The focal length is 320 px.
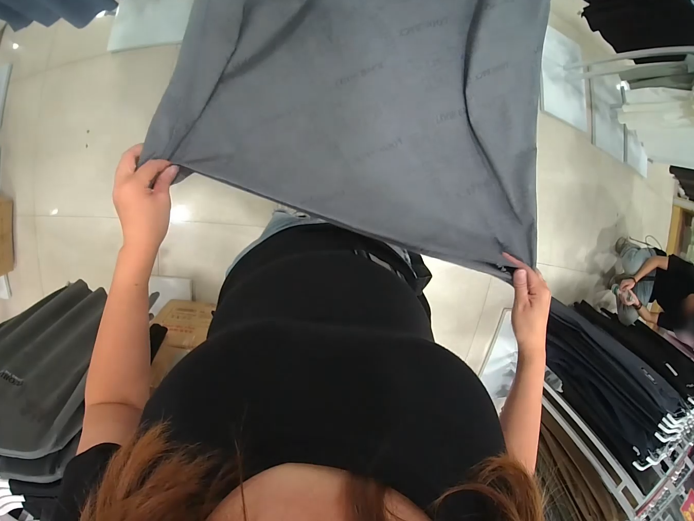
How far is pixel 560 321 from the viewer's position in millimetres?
1205

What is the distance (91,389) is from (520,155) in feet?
2.05

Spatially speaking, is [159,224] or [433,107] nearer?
[159,224]

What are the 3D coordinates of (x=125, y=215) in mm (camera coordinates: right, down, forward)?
(-225, -50, 265)

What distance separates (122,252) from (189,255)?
107.5cm

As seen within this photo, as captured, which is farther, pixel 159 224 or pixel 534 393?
pixel 534 393

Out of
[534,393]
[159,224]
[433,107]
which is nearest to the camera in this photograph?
[159,224]

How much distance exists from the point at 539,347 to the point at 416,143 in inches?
12.22

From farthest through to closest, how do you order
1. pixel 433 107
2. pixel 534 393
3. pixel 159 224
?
1. pixel 433 107
2. pixel 534 393
3. pixel 159 224

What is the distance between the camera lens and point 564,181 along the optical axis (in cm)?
150.3

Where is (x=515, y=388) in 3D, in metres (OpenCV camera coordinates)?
(0.222, 0.156, 0.339)

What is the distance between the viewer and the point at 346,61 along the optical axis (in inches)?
13.95

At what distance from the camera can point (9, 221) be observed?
89.6cm

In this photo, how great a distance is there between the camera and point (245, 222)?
121.7 cm

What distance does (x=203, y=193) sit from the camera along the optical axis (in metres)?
1.21

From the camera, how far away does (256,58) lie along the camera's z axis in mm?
330

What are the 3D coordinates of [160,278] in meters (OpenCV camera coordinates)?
(-0.839, 0.078, 1.252)

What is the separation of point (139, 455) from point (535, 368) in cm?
41.4

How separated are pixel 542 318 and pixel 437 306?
1.03m

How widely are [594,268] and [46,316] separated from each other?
256.2cm

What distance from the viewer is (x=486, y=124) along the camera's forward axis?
389 mm

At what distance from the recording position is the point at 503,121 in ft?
1.28
